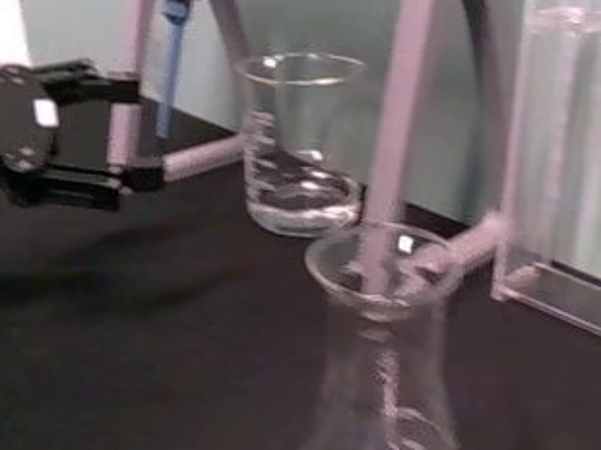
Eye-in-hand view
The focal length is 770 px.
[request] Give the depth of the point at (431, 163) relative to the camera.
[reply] Maybe 59.2 centimetres.
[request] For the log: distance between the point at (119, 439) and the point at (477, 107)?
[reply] Roughly 32.9 centimetres.
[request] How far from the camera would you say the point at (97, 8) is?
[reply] 92.1 centimetres, roughly.
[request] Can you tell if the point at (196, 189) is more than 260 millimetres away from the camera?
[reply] yes
